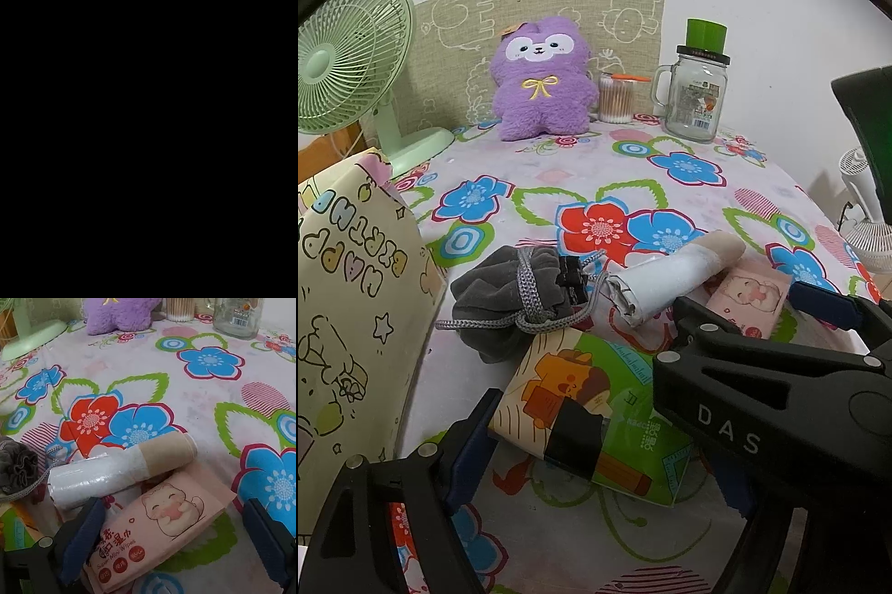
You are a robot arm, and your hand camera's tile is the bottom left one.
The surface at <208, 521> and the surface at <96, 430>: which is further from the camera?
surface at <96, 430>
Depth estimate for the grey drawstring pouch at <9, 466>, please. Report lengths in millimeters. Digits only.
107
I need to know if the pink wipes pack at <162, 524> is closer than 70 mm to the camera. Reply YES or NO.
NO
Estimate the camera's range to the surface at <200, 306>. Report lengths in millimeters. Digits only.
341
